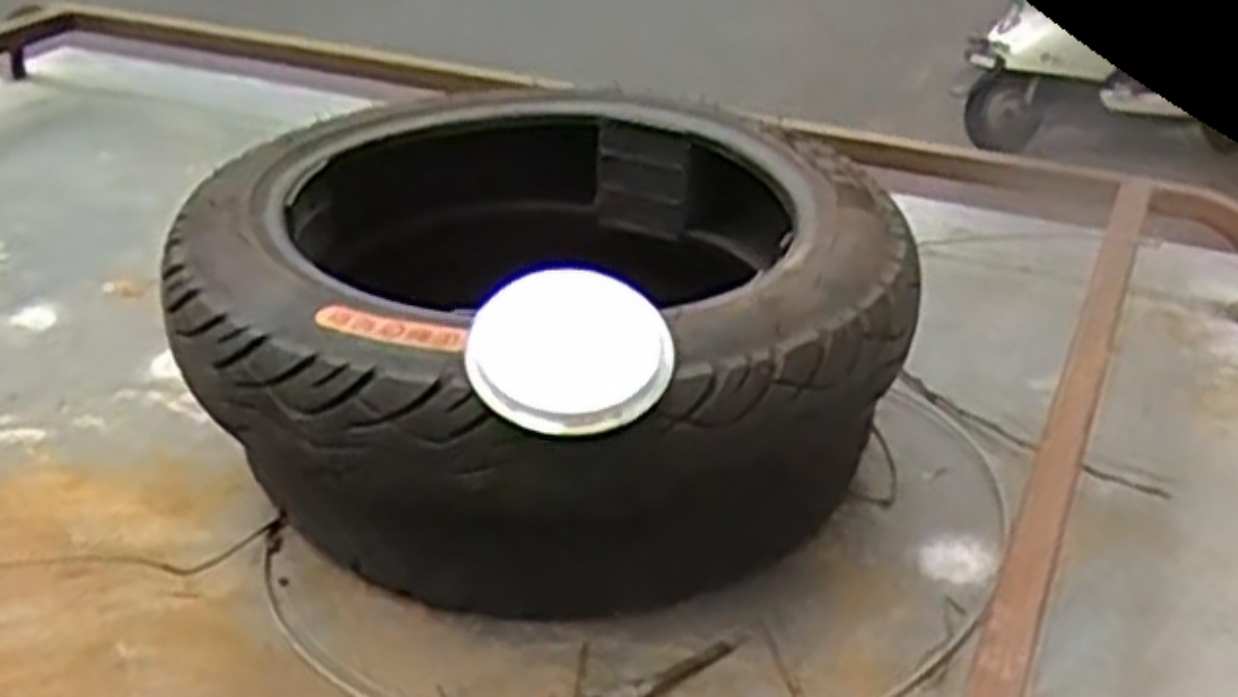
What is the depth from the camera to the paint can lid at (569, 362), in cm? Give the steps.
Opposite edges: (463, 353), (676, 353)
Physical span across the line of sight ≈ 8.4 cm
Span in the image = 676 - 463 = 213 px
Focal length ≈ 1320 px
Distance = focal length * physical span / span in the image = 1320 * 8.4 / 213 = 52.1 cm
